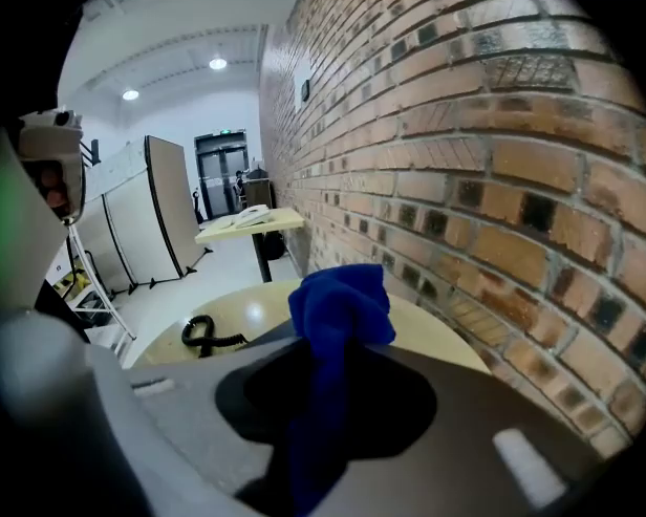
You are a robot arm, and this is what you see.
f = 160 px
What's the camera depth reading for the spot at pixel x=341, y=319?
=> 10.0 cm
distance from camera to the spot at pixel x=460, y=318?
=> 21.5 cm
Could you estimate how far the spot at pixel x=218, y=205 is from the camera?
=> 480.0 cm
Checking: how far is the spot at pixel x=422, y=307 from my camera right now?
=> 30.0 cm
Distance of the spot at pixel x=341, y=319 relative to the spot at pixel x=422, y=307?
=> 29.3 cm
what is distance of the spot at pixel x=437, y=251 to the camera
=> 24.6 cm
